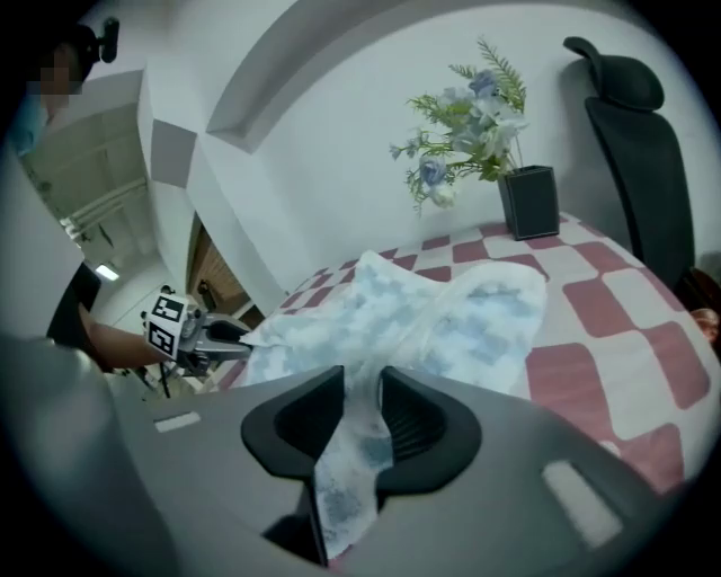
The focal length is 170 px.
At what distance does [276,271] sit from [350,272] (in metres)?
0.331

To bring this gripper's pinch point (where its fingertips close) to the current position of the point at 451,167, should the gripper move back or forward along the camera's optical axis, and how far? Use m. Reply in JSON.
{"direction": "forward", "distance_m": 0.084}

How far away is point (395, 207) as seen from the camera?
0.472 meters

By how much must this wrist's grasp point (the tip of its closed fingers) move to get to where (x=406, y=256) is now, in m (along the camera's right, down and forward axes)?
(0.115, -0.121, 0.299)

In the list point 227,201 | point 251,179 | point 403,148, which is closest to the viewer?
point 403,148

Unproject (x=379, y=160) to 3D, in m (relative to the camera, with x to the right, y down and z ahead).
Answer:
(0.047, -0.345, 0.413)

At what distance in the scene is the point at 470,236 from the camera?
1.128 feet

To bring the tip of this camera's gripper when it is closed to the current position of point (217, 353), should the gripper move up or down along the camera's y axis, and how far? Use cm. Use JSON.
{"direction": "down", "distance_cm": 6.3}

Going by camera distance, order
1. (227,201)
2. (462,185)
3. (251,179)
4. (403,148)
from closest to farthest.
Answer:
(403,148) → (462,185) → (227,201) → (251,179)

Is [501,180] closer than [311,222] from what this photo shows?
Yes

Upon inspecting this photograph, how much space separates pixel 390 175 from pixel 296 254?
0.483 metres

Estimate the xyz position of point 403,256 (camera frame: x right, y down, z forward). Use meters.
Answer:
(0.103, -0.069, 0.411)

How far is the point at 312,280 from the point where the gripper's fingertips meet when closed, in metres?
0.513

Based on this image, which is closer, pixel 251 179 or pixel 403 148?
pixel 403 148

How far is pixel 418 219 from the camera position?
0.462 meters

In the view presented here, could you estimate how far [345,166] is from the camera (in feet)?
1.496

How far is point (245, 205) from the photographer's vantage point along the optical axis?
531 mm

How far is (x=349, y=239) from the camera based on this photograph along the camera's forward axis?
59.5cm

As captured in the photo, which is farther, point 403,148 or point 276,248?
point 276,248

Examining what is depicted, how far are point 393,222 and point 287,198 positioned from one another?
1.421 ft

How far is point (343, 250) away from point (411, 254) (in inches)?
12.16

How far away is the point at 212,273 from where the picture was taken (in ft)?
5.272

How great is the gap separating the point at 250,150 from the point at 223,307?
1.545 meters

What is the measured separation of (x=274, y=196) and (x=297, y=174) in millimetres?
171

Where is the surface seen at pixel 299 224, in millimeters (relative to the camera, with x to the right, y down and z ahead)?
(-258, -244, 654)

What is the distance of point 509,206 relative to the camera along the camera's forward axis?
228mm

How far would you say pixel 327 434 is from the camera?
0.263 feet
